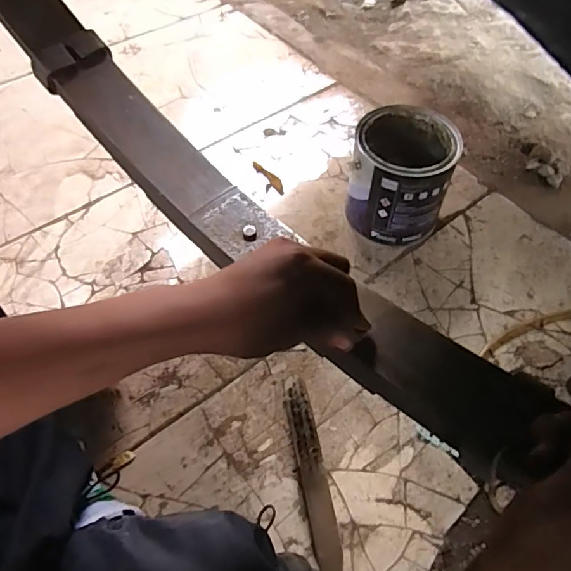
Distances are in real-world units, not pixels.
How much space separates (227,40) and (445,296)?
725mm

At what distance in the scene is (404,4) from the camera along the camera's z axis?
1.129 metres

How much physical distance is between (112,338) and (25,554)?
210 mm

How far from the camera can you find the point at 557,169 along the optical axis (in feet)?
2.637

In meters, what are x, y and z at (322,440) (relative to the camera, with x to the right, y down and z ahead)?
(0.046, 0.187, 0.593)

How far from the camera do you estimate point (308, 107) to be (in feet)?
3.052

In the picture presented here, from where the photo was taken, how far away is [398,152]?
2.465 ft

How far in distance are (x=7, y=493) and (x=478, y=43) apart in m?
1.133

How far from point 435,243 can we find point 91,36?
1.708 feet

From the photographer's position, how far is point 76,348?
12.12 inches

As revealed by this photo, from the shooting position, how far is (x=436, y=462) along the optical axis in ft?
1.896

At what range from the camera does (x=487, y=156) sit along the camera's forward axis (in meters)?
0.848

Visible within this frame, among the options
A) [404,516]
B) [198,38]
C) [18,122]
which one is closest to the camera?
[404,516]

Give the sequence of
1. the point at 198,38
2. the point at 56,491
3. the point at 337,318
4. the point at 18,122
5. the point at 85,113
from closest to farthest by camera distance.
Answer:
the point at 337,318
the point at 56,491
the point at 85,113
the point at 18,122
the point at 198,38

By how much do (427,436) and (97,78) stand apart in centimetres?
53.9

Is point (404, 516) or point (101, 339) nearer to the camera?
point (101, 339)

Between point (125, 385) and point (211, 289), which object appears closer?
point (211, 289)

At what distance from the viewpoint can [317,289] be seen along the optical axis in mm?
342

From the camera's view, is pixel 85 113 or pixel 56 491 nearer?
pixel 56 491

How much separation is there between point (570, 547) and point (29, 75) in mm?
1067

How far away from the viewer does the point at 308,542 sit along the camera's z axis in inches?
20.91

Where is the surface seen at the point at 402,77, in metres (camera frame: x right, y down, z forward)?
(0.233, -0.412, 0.960)

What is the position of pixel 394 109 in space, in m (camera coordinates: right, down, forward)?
(0.157, -0.252, 0.696)
